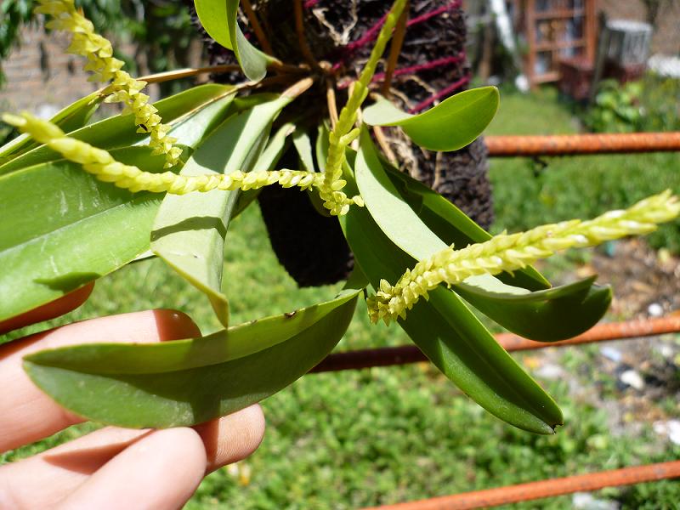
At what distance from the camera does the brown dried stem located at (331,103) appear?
About 0.254 meters from the camera.
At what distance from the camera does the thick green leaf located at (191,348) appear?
About 0.195 meters from the camera.
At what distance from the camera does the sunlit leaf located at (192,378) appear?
About 0.200 meters from the camera.
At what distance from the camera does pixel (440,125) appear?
About 0.225 meters from the camera.
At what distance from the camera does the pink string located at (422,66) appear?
About 0.272 meters from the camera.
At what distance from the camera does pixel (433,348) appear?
About 0.219 meters from the camera.
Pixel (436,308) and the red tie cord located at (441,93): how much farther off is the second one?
I'd say 0.055 meters.
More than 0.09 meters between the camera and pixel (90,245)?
Yes.
